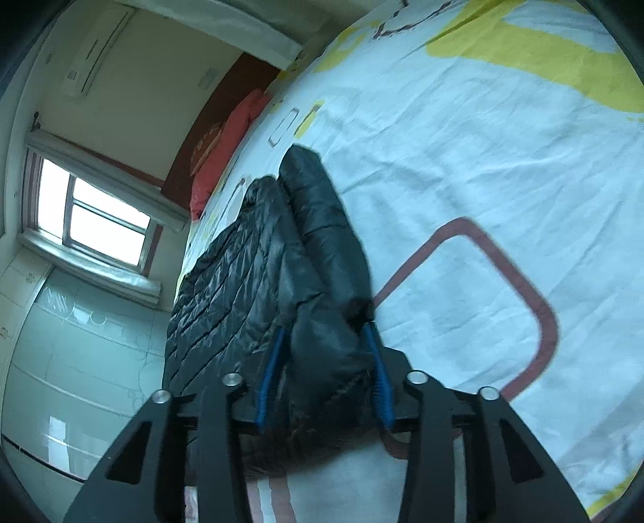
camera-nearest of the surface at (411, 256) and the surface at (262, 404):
the surface at (262, 404)
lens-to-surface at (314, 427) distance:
9.7 cm
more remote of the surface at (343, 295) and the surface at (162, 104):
the surface at (162, 104)
